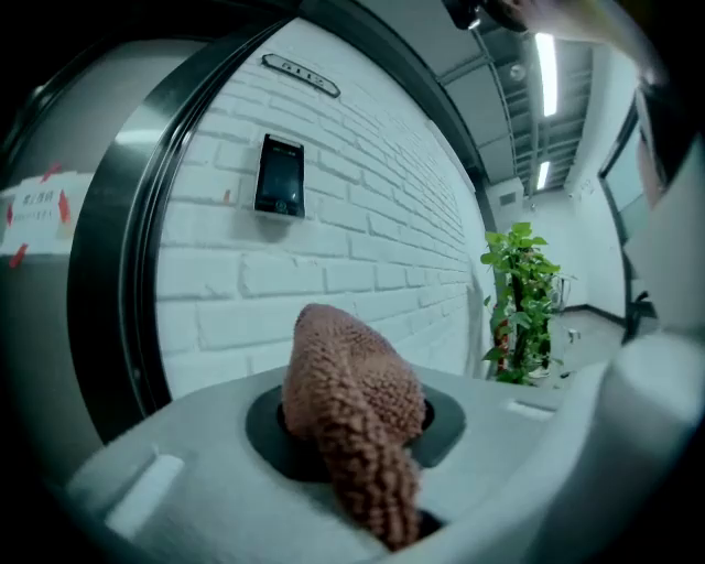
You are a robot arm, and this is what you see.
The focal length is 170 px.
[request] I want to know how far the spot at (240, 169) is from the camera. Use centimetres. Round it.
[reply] 19
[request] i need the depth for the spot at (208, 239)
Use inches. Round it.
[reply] 6
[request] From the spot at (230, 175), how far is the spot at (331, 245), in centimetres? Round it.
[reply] 19
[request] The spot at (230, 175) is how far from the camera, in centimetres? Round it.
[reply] 18
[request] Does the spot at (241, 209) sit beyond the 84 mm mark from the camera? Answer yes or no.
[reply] Yes.
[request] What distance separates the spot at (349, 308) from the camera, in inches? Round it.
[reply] 12
